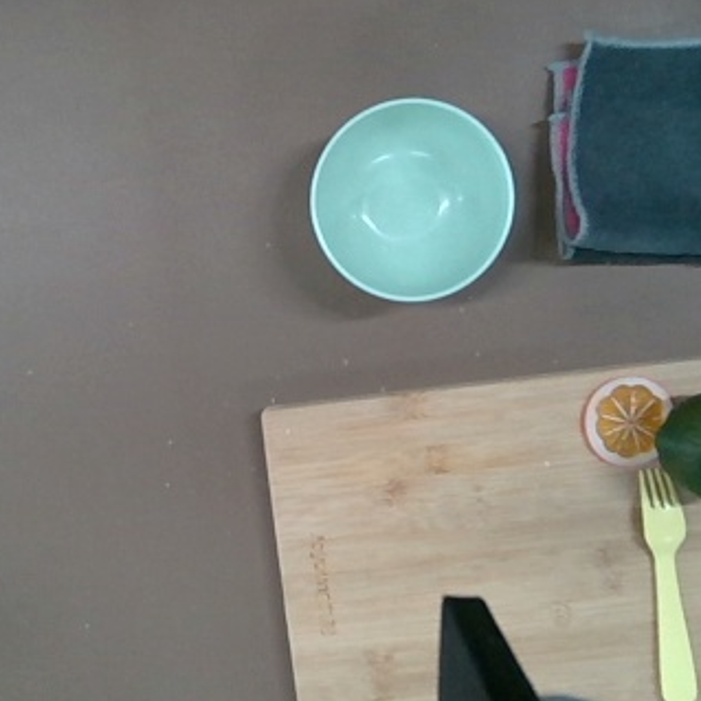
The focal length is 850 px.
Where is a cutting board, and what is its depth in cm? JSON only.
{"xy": [416, 499], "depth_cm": 55.4}
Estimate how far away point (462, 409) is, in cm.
54.9
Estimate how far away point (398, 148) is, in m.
0.532
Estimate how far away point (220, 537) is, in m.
0.579
